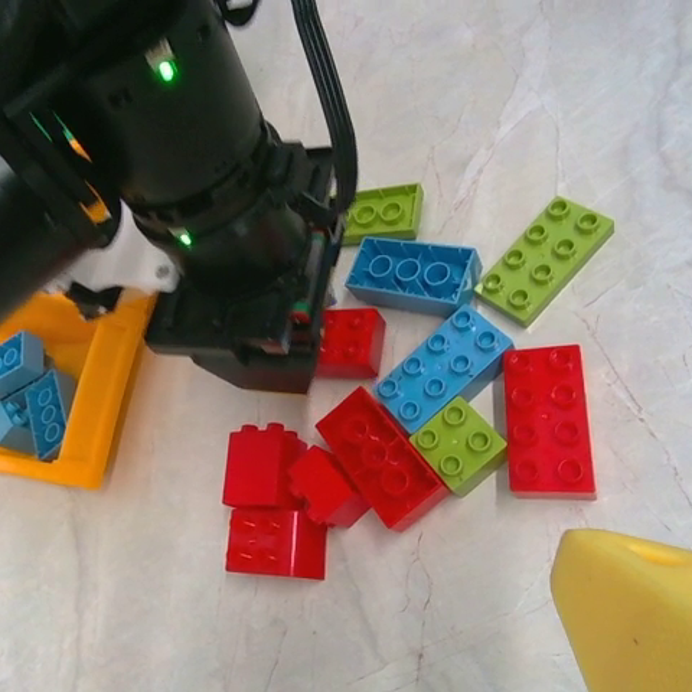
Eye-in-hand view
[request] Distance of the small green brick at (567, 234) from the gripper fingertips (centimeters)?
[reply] roughly 25.1 cm
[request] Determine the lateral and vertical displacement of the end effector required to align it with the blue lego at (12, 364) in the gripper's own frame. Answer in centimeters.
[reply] 18.2 cm left, 11.6 cm down
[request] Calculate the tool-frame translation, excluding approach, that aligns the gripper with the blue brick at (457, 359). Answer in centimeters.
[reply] 9.1 cm right, 5.0 cm down
